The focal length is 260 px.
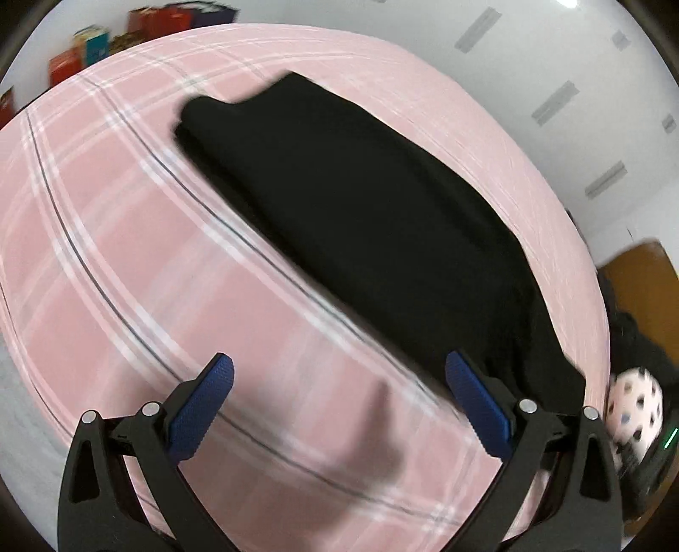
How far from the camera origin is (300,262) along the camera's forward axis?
17.3cm

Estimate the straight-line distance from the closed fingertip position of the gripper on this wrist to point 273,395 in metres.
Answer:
0.05

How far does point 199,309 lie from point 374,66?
2.132 ft

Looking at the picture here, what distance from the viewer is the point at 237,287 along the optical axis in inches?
5.77

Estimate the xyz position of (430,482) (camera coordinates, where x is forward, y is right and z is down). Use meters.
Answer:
(0.144, 0.069, 0.156)

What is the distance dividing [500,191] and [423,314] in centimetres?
41.7

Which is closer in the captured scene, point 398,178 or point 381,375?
point 381,375

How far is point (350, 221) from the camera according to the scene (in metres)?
0.19

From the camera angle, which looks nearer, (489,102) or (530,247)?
(530,247)

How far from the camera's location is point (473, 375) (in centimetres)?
8.8

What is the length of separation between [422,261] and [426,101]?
1.672ft

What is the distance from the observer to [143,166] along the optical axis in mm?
142

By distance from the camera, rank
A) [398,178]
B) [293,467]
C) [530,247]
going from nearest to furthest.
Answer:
1. [293,467]
2. [398,178]
3. [530,247]

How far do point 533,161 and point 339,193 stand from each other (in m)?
2.19

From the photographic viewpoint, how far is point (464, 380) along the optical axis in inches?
3.70

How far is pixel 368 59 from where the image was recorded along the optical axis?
489 mm

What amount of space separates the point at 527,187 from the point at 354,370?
31.91 inches

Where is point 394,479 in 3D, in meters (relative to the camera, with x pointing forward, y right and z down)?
(0.136, 0.038, 0.138)

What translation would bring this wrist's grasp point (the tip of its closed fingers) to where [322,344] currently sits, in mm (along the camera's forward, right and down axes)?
(26, -10, 6)

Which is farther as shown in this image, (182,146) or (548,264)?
(548,264)

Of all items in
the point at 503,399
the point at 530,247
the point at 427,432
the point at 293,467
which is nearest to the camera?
the point at 503,399

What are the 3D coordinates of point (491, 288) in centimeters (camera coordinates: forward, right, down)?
(23.8, 15.8, 1.1)

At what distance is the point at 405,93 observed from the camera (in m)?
0.45

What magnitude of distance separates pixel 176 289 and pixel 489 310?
0.27 metres

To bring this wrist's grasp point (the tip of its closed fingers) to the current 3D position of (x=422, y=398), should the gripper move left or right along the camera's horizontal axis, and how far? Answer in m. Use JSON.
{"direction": "right", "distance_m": 0.061}

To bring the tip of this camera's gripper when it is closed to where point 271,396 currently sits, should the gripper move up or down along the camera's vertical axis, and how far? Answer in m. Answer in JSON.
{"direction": "down", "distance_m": 0.031}

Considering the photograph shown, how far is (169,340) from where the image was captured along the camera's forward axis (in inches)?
4.59
